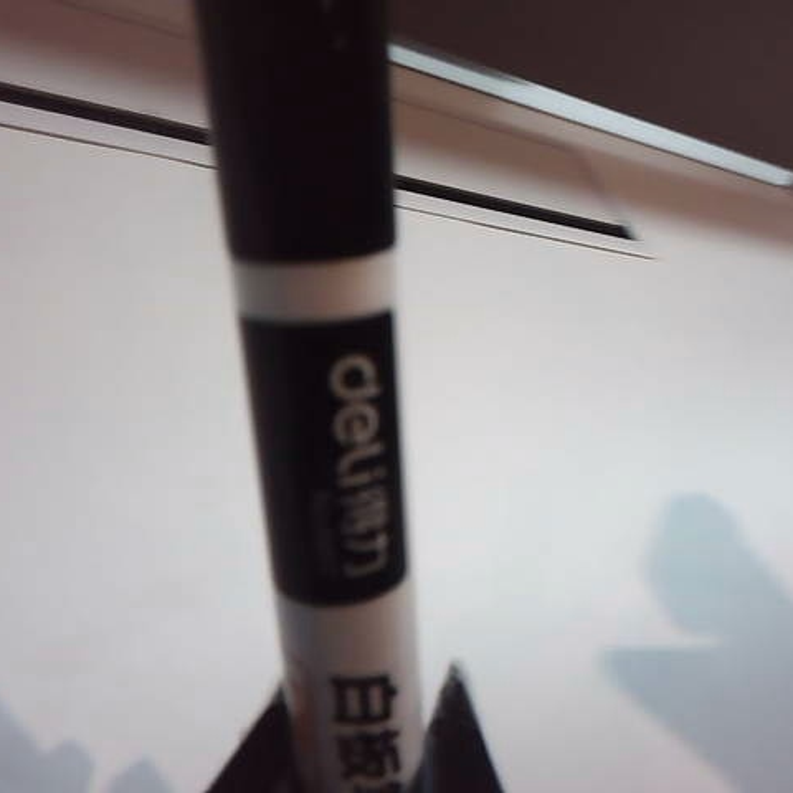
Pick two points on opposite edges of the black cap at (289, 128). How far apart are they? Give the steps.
Real size ≈ 1.3 cm
Edge pixels: (214, 132), (389, 125)
Apparent size = sqrt((389 - 214)^2 + (132 - 125)^2) = 175 px
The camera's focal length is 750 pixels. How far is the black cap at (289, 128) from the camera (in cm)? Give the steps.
Distance = focal length * real size / apparent size = 750 * 1.3 / 175 = 5.6 cm
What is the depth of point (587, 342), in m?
0.366
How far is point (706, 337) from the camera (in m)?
0.431
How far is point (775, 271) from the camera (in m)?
0.556
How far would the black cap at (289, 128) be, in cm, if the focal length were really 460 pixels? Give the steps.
Distance = focal length * real size / apparent size = 460 * 1.3 / 175 = 3.4 cm
